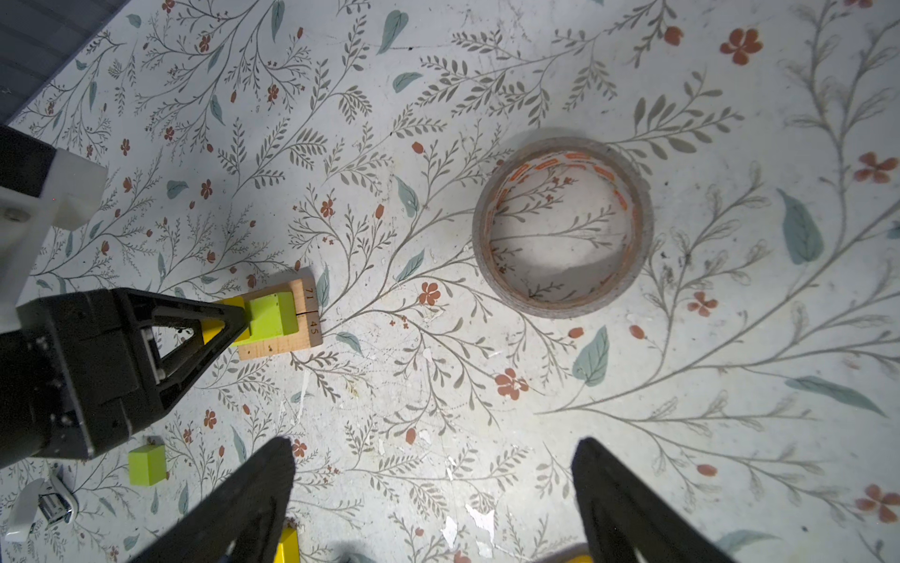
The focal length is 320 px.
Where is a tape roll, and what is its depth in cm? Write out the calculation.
Pixel: (576, 155)
Edge pixels: (562, 137), (562, 317)
Apparent size = 317 - 137 = 180 px
Physical size: about 8.9 cm
Depth = focal length * physical size / apparent size = 320 * 8.9 / 180 = 15.8 cm
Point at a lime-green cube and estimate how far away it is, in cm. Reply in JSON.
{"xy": [148, 456], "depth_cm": 30.2}
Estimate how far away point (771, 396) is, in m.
0.155
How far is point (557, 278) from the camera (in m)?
0.190
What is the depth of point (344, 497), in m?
0.240
